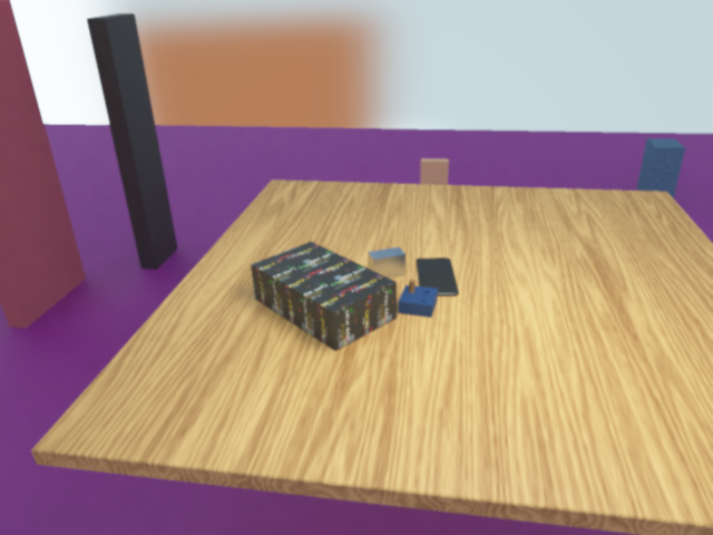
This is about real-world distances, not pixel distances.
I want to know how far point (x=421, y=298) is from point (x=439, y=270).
158 millimeters

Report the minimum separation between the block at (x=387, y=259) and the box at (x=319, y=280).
72 millimeters

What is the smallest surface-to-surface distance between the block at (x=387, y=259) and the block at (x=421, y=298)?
82 millimeters

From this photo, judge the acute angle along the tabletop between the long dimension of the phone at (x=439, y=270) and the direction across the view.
88°

